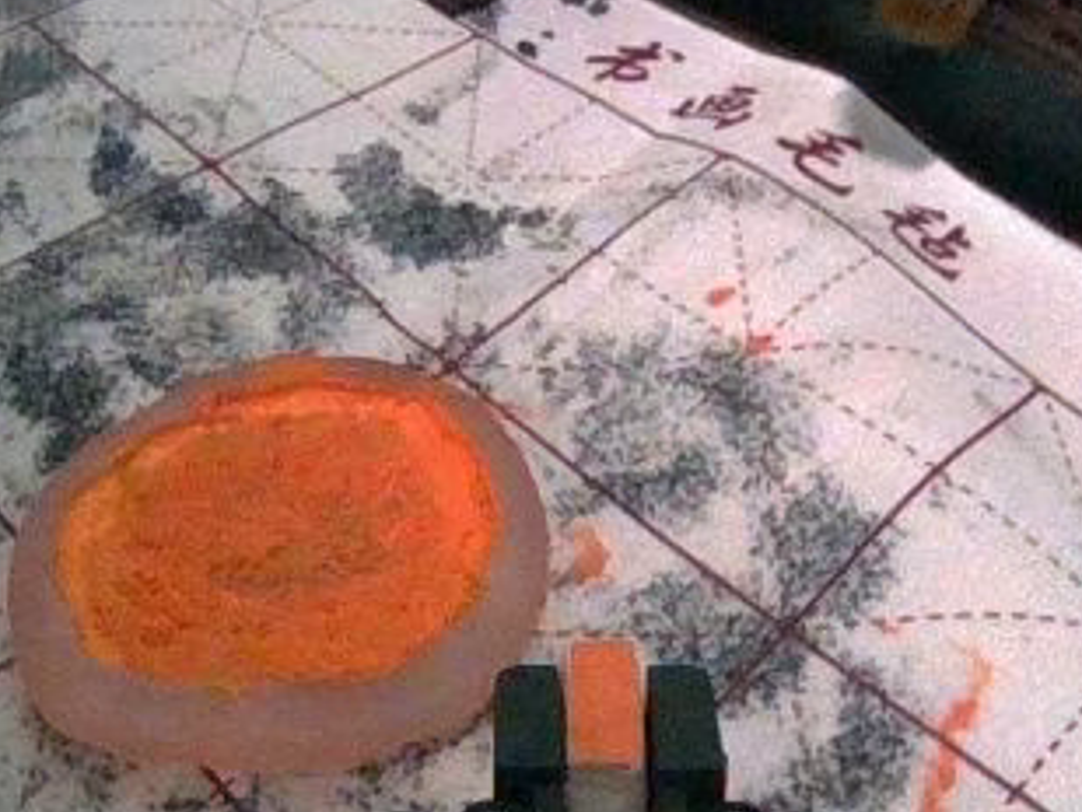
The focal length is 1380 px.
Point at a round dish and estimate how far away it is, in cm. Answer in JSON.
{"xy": [330, 705], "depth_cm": 24.4}
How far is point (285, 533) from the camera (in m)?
0.274
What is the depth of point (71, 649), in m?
0.254
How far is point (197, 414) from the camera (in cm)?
28.9
